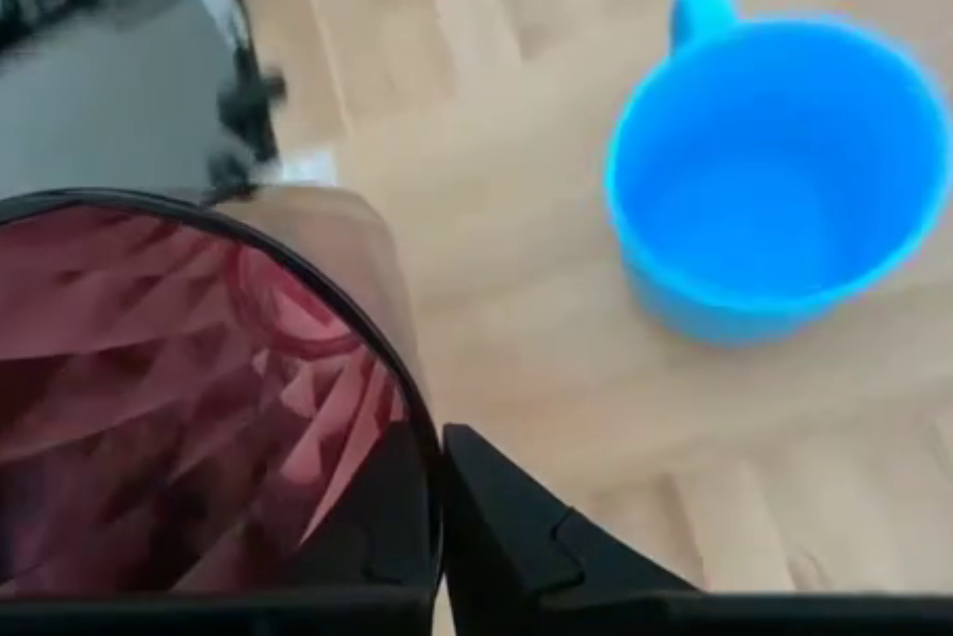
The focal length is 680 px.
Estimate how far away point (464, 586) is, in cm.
8.4
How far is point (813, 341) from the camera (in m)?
0.258
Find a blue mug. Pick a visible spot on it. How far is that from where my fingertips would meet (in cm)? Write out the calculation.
Where the fingertips would meet: at (448, 450), depth ≈ 10.9 cm
Blue mug: at (777, 179), depth ≈ 25.1 cm
Ahead = object depth − fingertip depth = 25.1 − 10.9 = 14.2 cm
Right of the fingertips ≈ 13.6 cm
Down from the fingertips ≈ -7.6 cm
Straight-line distance = √(ahead² + right² + down²) = √(14.2² + 13.6² + (-7.6)²) = 21.1 cm
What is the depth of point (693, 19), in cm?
21.2
